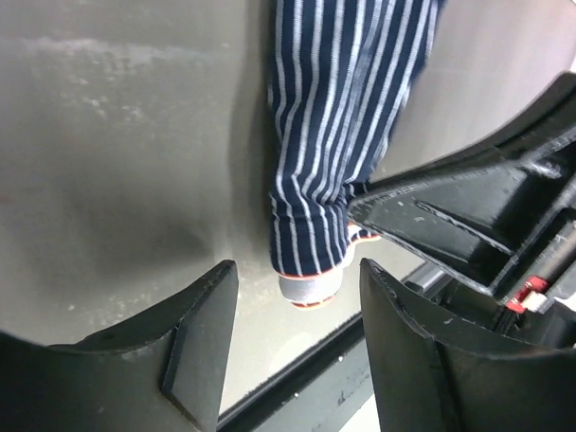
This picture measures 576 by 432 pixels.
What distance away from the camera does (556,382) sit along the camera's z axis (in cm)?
3.9

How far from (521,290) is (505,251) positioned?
0.018 meters

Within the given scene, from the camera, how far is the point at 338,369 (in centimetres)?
30.6

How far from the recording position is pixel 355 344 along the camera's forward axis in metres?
0.316

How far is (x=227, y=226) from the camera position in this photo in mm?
151

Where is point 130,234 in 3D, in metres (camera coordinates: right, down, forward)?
(-0.051, 0.006, 0.120)

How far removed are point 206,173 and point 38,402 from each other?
0.098 m

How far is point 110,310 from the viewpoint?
126 mm

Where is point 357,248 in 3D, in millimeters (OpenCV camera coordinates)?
(47, 22, 248)

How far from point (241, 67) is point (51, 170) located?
6.7 cm

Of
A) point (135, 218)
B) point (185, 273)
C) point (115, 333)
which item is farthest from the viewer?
point (185, 273)

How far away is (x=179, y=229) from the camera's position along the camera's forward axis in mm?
134

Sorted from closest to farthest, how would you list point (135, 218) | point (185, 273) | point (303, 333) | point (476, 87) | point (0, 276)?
point (0, 276)
point (135, 218)
point (185, 273)
point (303, 333)
point (476, 87)

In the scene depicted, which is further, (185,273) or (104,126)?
(185,273)

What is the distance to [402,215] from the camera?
0.184 m

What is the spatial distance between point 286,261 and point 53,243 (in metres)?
0.085

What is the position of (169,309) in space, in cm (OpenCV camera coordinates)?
(-3.0, 2.4, 9.4)

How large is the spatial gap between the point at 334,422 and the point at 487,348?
335 mm

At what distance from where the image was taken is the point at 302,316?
0.755ft

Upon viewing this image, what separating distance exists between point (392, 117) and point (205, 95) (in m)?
0.084

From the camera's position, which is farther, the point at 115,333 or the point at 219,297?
the point at 219,297

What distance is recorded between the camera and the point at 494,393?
5.0cm

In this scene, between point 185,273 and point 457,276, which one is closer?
point 185,273
